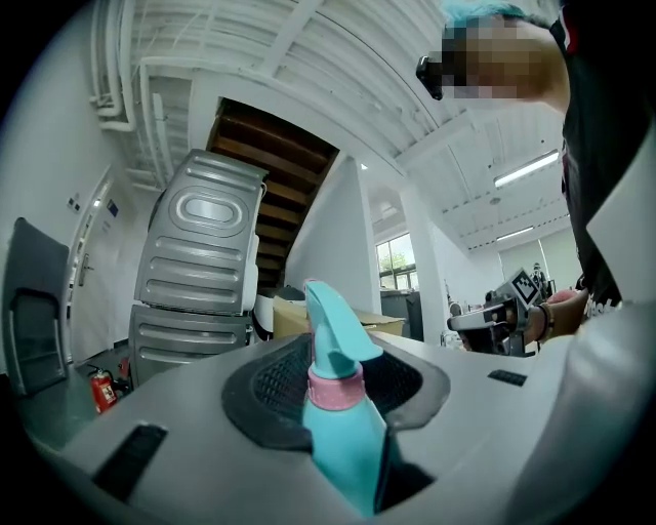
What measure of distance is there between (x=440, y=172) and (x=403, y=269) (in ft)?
11.609

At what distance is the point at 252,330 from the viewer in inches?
27.86

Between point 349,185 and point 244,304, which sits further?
point 349,185

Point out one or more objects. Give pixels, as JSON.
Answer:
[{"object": "bottle", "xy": [347, 441]}]

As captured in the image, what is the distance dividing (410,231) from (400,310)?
0.966 metres

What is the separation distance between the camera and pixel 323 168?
165.1cm

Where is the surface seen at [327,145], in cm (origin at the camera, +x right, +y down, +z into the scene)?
(-2.0, -129.6, 149.1)

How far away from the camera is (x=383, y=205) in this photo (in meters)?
3.190

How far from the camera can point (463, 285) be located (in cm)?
448.0

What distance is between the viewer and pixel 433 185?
2026 millimetres

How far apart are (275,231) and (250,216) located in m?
1.297

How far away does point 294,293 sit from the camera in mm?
1474

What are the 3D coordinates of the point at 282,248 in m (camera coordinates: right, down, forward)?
(-0.696, -0.184, 2.236)

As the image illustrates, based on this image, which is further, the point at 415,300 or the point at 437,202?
the point at 437,202

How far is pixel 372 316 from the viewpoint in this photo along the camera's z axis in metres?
0.883

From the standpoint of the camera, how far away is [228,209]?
680mm

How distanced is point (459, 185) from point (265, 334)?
334.1 centimetres

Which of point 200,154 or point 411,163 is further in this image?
point 411,163
